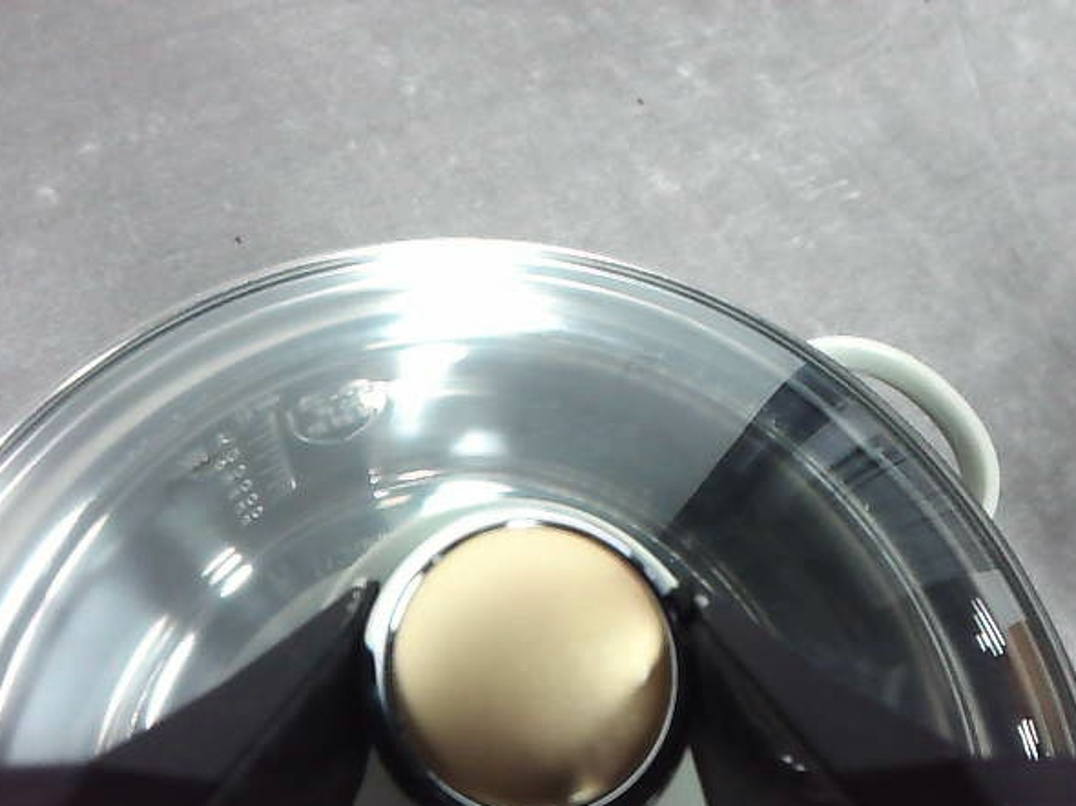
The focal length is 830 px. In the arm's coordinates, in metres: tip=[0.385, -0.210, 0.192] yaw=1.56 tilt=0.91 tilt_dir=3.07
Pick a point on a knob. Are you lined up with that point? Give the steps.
Knob: at (529, 666)
Spot straight below the gripper: (525, 606)
Gap right in the picture ~ -0.002 m
Gap up in the picture ~ -0.015 m
Picture right, in the arm's axes = (cos(yaw), sin(yaw)) = (cos(1.56), sin(1.56)) = (0.011, 1.000)
Picture up, in the arm's axes = (-sin(yaw), cos(yaw)) = (-1.000, 0.011)
Move = gap right * picture right + gap up * picture up = -0.002 * (0.011, 1.000) + (-0.015) * (-1.000, 0.011) = (0.015, -0.002) m
Target = tip + move = (0.385, -0.210) + (0.015, -0.002) = (0.400, -0.212) m
Distance to move = sqrt(0.015**2 + (-0.002)**2) = 0.015 m
Lined up (within 0.02 m)? 0.015 < 0.02, so yes
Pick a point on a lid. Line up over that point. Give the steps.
Lid: at (205, 458)
Spot straight below the gripper: (525, 606)
Gap right in the picture ~ -0.076 m
Gap up in the picture ~ 0.057 m
Picture right, in the arm's axes = (cos(yaw), sin(yaw)) = (cos(1.56), sin(1.56)) = (0.011, 1.000)
Picture up, in the arm's axes = (-sin(yaw), cos(yaw)) = (-1.000, 0.011)
Move = gap right * picture right + gap up * picture up = -0.076 * (0.011, 1.000) + 0.057 * (-1.000, 0.011) = (-0.058, -0.075) m
Target = tip + move = (0.385, -0.210) + (-0.058, -0.075) = (0.327, -0.285) m
Distance to move = sqrt((-0.058)**2 + (-0.075)**2) = 0.095 m
Lined up to begin with (within 0.02 m)? 0.095 >= 0.02, so no
